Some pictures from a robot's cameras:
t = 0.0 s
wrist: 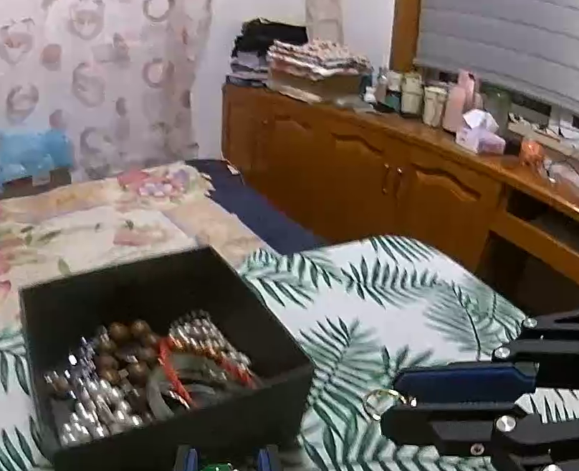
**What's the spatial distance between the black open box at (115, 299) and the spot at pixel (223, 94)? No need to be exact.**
215 centimetres

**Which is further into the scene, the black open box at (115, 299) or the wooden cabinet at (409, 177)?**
the wooden cabinet

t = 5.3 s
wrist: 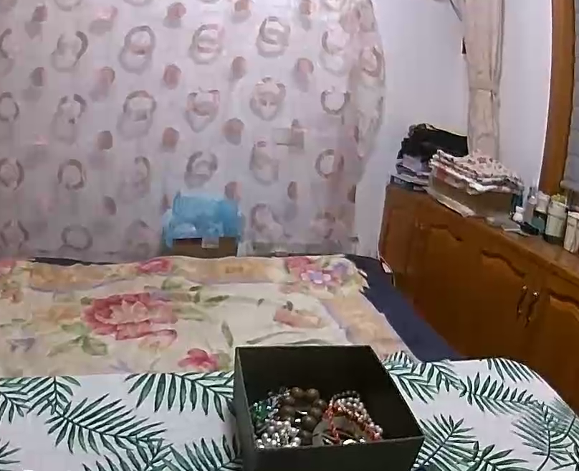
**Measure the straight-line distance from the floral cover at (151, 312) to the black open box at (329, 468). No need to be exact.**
96 centimetres

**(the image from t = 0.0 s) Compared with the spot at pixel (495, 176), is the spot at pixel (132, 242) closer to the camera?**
yes

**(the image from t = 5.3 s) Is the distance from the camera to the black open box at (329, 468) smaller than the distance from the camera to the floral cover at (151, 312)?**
yes

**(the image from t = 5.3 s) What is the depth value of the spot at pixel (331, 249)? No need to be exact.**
236 centimetres

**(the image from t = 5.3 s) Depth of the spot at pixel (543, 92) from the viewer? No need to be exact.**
180 centimetres

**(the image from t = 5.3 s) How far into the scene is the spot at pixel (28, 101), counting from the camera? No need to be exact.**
177 centimetres

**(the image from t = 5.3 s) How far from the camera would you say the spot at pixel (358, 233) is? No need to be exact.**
247 centimetres

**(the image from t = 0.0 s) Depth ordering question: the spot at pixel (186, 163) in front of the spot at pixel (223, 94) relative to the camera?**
yes

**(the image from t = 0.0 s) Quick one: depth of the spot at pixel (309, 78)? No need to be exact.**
173 centimetres

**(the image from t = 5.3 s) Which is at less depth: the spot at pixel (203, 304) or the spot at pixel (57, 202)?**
the spot at pixel (203, 304)

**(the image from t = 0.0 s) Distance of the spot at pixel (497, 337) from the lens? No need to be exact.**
34 centimetres

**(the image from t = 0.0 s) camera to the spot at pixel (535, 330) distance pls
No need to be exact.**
17 centimetres

